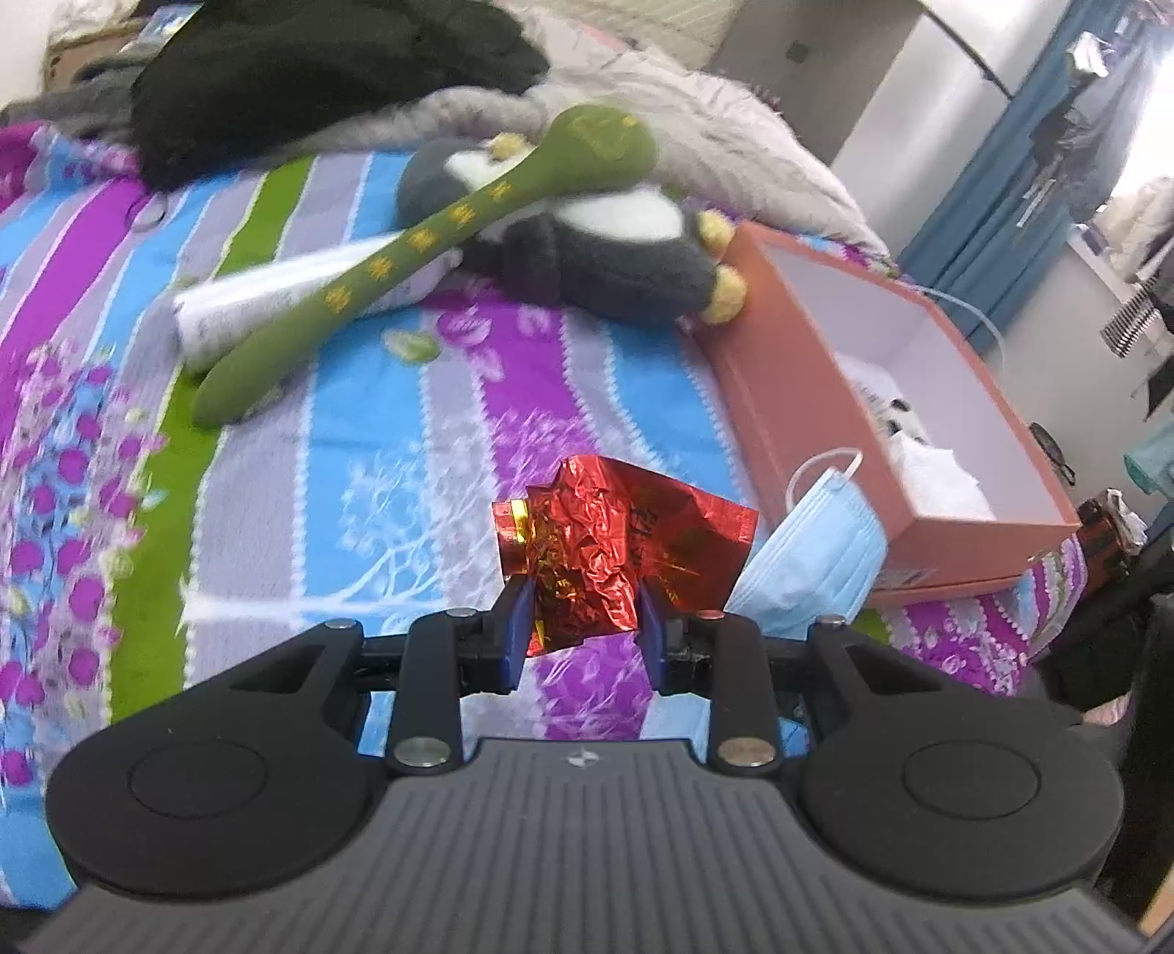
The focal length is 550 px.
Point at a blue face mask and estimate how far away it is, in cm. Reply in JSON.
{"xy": [815, 566], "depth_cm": 21.8}
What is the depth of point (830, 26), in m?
1.510
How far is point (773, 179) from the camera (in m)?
0.836
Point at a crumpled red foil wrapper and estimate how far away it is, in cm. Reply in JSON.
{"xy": [624, 544], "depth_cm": 15.3}
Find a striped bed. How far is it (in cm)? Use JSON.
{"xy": [309, 456], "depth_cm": 30.2}
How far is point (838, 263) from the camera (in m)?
0.519
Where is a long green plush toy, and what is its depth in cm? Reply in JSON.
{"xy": [441, 243], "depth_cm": 36.1}
